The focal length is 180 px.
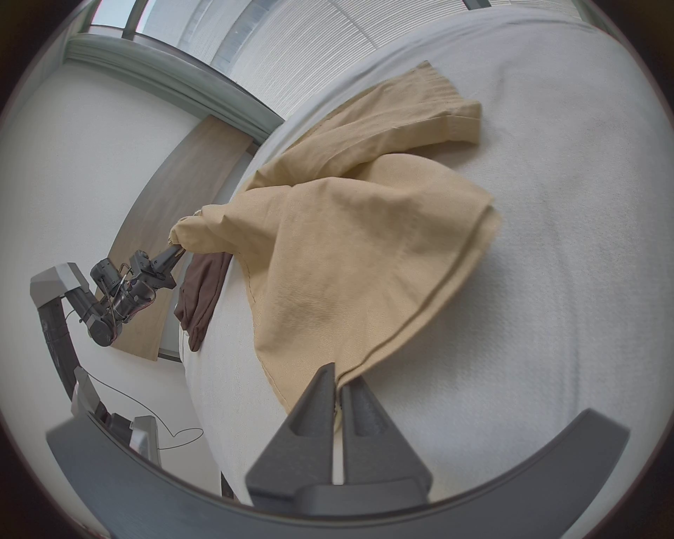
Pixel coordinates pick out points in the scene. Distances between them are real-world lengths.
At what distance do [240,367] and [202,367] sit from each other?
230 millimetres

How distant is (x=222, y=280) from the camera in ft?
1.253

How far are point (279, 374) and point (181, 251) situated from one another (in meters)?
0.315

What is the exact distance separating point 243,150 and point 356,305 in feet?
4.662

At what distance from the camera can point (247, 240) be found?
194mm

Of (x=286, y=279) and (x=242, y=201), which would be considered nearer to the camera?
(x=286, y=279)

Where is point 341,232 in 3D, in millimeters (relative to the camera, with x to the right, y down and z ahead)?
(3, -20, 99)

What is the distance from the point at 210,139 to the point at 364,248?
4.657ft

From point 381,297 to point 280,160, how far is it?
0.158 m

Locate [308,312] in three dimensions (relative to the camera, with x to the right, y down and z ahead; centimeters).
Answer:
(-1.7, 2.7, 11.0)

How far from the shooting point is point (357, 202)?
0.089 metres

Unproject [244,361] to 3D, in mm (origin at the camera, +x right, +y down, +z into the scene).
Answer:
(-106, 107, 185)

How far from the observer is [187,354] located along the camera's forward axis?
467 millimetres

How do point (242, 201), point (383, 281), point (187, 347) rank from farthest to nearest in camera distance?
point (187, 347)
point (242, 201)
point (383, 281)

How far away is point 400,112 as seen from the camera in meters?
0.094

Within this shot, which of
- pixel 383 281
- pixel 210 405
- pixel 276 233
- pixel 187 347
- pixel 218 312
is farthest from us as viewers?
pixel 187 347

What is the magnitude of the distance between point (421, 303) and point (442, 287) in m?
0.010

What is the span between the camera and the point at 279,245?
0.399 ft

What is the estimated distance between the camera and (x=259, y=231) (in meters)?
0.165

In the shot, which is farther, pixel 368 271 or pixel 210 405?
pixel 210 405

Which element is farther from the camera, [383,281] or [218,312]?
[218,312]

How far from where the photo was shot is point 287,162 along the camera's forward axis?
152mm

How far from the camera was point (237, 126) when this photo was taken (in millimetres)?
971
